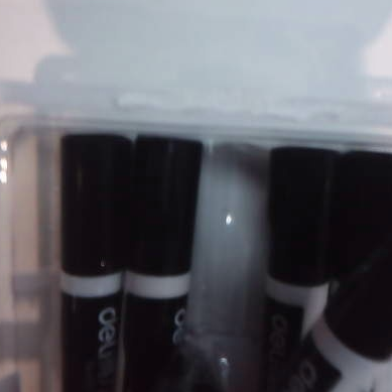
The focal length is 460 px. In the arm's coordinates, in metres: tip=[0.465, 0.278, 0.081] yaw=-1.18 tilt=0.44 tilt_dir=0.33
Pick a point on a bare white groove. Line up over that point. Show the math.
Bare white groove: at (229, 235)
Where the gripper would land: (197, 311)
Gap right in the picture ≈ 0.008 m
Gap up in the picture ≈ 0.020 m
Picture right, in the arm's axes = (cos(yaw), sin(yaw)) = (cos(-1.18), sin(-1.18)) = (0.381, -0.925)
Picture up, in the arm's axes = (-sin(yaw), cos(yaw)) = (0.925, 0.381)
Move = gap right * picture right + gap up * picture up = 0.008 * (0.381, -0.925) + 0.020 * (0.925, 0.381) = (0.022, 0.000) m
Target = tip + move = (0.465, 0.278) + (0.022, 0.000) = (0.487, 0.278) m
Distance to move = sqrt(0.022^2 + 0.000^2) = 0.022 m
Lined up already (within 0.02 m)? 0.022 >= 0.02, so no
